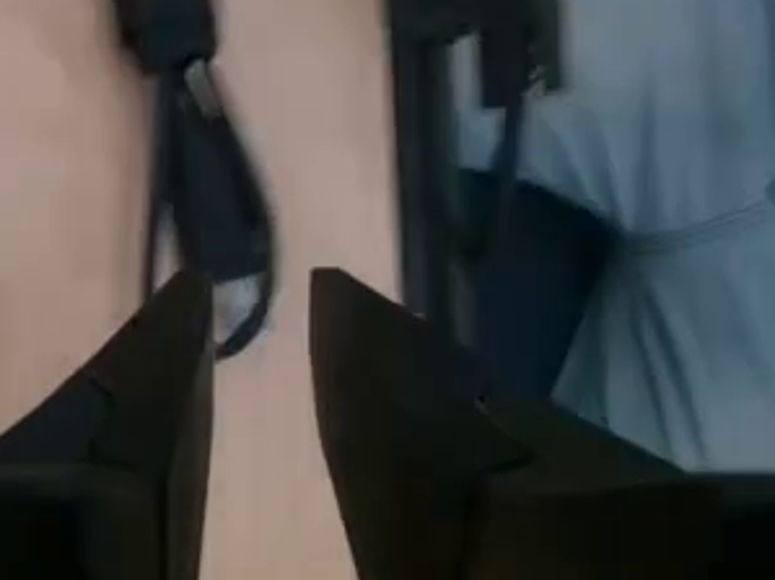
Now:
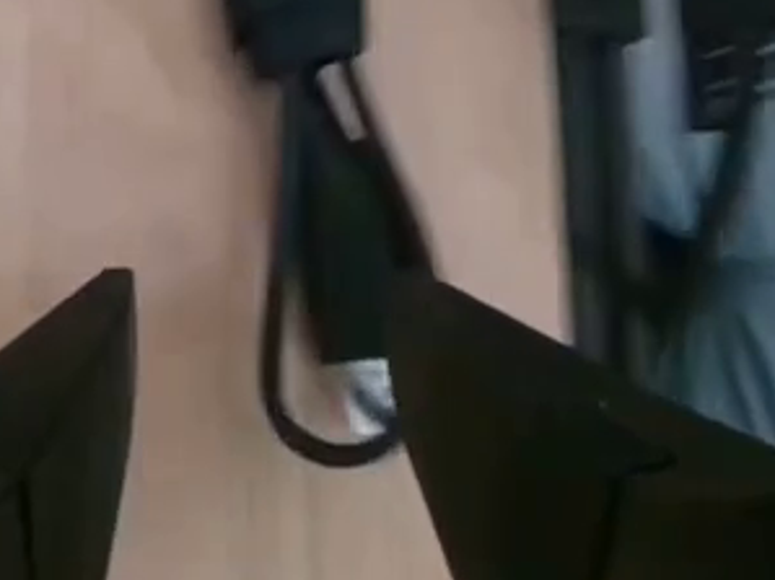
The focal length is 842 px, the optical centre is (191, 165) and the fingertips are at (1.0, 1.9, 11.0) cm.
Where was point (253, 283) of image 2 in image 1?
[135, 227]
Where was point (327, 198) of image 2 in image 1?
[192, 167]
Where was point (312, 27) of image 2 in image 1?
[177, 37]
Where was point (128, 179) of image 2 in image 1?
[40, 152]
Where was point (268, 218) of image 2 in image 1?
[150, 178]
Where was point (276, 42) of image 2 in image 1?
[151, 48]
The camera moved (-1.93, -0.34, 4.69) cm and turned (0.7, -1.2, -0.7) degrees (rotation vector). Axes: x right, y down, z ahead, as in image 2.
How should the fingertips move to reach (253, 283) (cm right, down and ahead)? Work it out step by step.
Match in image 1: (135, 227)
Lens distortion: small
With the camera's turn undone = (135, 227) rotated by (-0.7, 1.2, 0.7) degrees = (152, 237)
Parallax in x = 152 - 253 = -101 px
Pixels from centre = 152 - 191 = -39 px
Depth = (focal length * move right - pixels from centre * move ahead) / parallax = (842 * (-1.93) - (-39) * 4.69) / (-101) = (-1625.06 - (-182.91)) / (-101) = -1442.15 / (-101) = 14.3 cm
Right of the camera = (x - centre x) * depth / focal length = (253 - 191) * 14.3 / 842 = 1.1 cm
Down from the camera = (y - centre y) * depth / focal length = (283 - 165) * 14.3 / 842 = 2.0 cm
Offset = (right, down, depth) - fingertips = (1.1, 2.0, 14.3) - (1.0, 1.9, 11.0) = (0.1, 0.1, 3.3) cm
Between the fingers? no
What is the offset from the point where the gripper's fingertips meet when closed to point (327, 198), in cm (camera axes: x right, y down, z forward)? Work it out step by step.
Match in image 1: (192, 167)
Lens distortion: small
With the camera's turn undone = (192, 167) rotated by (-0.7, 1.2, 0.7) degrees = (210, 177)
Parallax in x = 210 - 327 = -117 px
Pixels from centre = 210 - 191 = 19 px
Depth = (focal length * move right - pixels from centre * move ahead) / parallax = (842 * (-1.93) - 19 * 4.69) / (-117) = (-1625.06 - 89.11) / (-117) = -1714.17 / (-117) = 14.7 cm
Right of the camera = (x - centre x) * depth / focal length = (327 - 191) * 14.7 / 842 = 2.4 cm
Down from the camera = (y - centre y) * depth / focal length = (198 - 165) * 14.7 / 842 = 0.6 cm
Offset = (right, down, depth) - fingertips = (2.4, 0.6, 14.7) - (1.0, 1.9, 11.0) = (1.4, -1.3, 3.7) cm
Between the fingers? no
